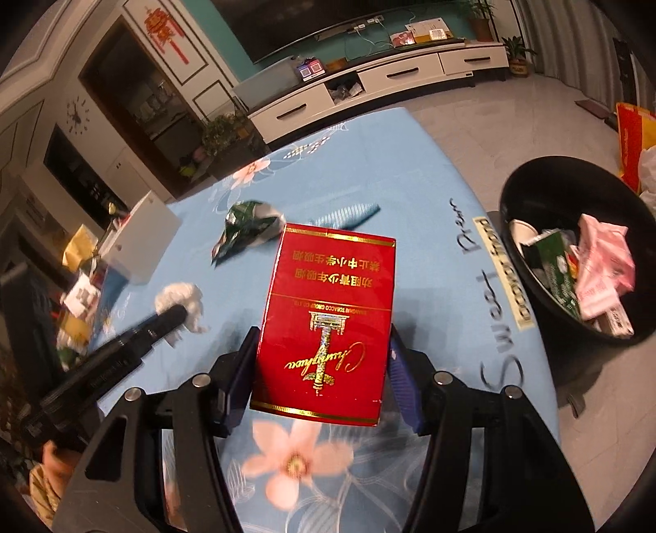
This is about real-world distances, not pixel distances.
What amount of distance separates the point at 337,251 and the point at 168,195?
306.1cm

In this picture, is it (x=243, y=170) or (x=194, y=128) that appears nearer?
(x=243, y=170)

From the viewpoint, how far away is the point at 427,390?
0.228 ft

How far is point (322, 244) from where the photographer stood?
0.382ft

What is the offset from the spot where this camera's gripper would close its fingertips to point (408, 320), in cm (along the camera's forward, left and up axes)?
(4.7, -6.1, -0.3)

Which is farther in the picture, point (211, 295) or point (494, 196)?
point (494, 196)

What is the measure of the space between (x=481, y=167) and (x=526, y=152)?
26.8 cm

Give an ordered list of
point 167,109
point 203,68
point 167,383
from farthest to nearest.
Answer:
point 167,109 > point 203,68 > point 167,383

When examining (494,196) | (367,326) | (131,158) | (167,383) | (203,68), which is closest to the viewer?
(367,326)

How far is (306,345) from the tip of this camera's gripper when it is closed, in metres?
0.03

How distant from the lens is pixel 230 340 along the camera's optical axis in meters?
0.24

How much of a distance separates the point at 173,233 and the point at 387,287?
57.1 cm

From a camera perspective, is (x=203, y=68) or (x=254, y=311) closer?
(x=254, y=311)

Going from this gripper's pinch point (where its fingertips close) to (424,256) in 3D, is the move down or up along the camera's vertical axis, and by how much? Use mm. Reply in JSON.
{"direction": "up", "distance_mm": 45}

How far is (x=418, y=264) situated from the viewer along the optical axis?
20.0 centimetres

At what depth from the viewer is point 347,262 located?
4.45 inches

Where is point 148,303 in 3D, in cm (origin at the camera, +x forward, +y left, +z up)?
(38.8, 33.1, -7.0)

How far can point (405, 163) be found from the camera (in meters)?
0.29

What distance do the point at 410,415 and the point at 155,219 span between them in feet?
1.97

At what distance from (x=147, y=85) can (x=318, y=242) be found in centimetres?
366.7

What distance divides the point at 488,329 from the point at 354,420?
114 millimetres

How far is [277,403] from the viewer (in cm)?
9.2

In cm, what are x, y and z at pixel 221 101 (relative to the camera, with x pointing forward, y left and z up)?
(166.8, 87.1, 139.8)

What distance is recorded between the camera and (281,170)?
0.44m

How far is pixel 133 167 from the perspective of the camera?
2.06m

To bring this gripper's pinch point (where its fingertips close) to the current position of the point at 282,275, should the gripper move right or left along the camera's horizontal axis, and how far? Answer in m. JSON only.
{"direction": "left", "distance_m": 0.020}

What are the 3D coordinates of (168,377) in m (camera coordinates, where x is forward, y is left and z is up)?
(0.251, 0.196, -0.139)
